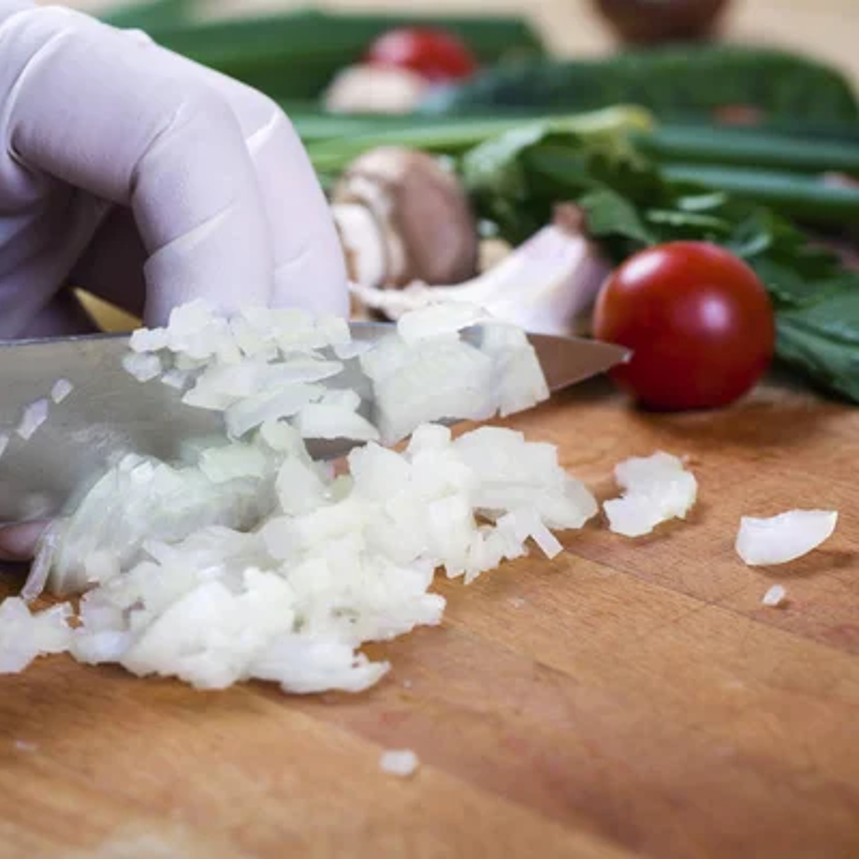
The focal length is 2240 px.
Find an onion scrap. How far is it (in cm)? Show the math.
Position in the image: (782, 535)
Endpoints: (735, 548), (836, 522)
Span in the image = sqrt((836 - 735)^2 + (548 - 522)^2) = 104 px
Physical span: about 1.5 cm
Distance = focal length * physical span / span in the image = 2240 * 1.5 / 104 = 32.3 cm
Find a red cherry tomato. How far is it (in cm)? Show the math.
Position in the image: (686, 325)
Endpoints: (608, 280), (765, 370)
Span in the image = sqrt((765 - 608)^2 + (370 - 280)^2) = 181 px
Physical span: about 3.1 cm
Distance = focal length * physical span / span in the image = 2240 * 3.1 / 181 = 38.4 cm
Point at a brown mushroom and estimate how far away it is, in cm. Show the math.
Position in the image: (404, 220)
Endpoints: (346, 170), (471, 275)
Span in the image = sqrt((471 - 346)^2 + (275 - 170)^2) = 163 px
Physical span: about 3.2 cm
Distance = focal length * physical span / span in the image = 2240 * 3.2 / 163 = 44.0 cm
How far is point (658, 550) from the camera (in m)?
0.33
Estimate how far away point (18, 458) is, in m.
0.32
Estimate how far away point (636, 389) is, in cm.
39.1
